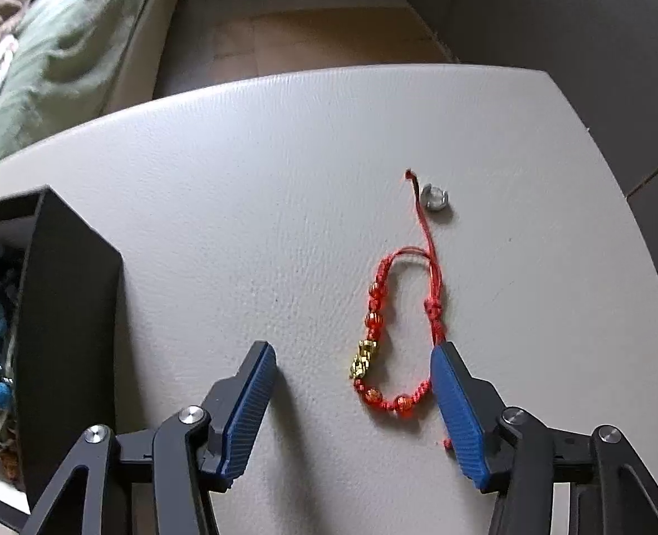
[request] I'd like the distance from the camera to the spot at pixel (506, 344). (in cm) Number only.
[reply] 13
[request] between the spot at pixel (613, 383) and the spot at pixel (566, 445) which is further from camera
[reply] spot at pixel (613, 383)
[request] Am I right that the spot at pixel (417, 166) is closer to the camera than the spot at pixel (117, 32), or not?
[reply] Yep
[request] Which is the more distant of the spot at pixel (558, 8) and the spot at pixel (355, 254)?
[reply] spot at pixel (558, 8)
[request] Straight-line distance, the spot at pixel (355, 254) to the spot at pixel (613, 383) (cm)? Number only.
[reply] 14
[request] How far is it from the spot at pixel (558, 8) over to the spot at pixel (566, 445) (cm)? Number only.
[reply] 74
